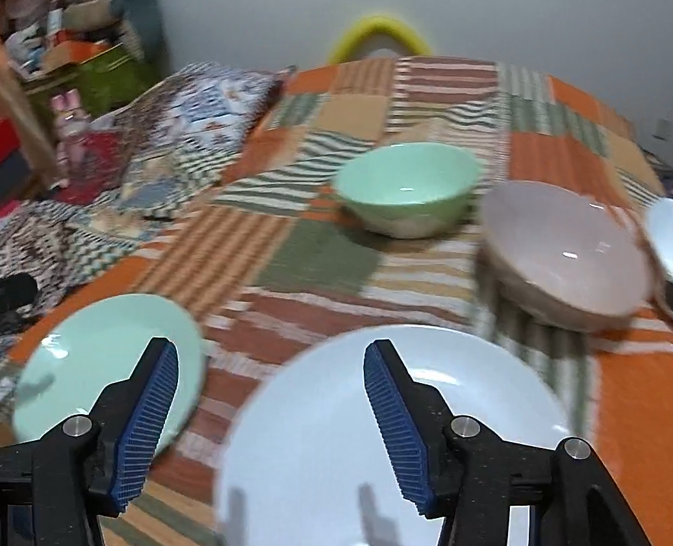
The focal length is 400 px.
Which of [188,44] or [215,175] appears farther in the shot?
[188,44]

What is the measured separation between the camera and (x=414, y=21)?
4.061 feet

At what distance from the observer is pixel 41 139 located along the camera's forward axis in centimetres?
127.5

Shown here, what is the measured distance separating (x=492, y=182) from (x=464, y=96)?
1.019ft

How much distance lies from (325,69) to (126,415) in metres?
0.840

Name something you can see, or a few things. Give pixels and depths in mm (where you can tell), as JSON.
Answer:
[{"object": "green bowl", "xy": [410, 191]}, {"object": "white plate", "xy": [345, 503], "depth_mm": 193}, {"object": "patchwork cloth", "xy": [670, 393]}]

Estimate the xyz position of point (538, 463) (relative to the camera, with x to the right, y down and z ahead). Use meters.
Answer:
(0.046, 0.042, 0.073)

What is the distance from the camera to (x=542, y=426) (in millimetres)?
201

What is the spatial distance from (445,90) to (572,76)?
1014 mm

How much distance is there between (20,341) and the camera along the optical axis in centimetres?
33.1

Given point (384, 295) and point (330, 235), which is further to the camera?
point (330, 235)

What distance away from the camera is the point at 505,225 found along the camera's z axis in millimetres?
316

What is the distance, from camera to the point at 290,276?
0.353 metres

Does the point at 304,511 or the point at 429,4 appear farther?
the point at 429,4

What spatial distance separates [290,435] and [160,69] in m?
1.796

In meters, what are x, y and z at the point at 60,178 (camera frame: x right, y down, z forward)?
(-0.741, -0.256, 0.878)

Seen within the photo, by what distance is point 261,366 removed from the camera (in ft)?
0.923

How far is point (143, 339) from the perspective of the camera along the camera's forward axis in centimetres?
31.2
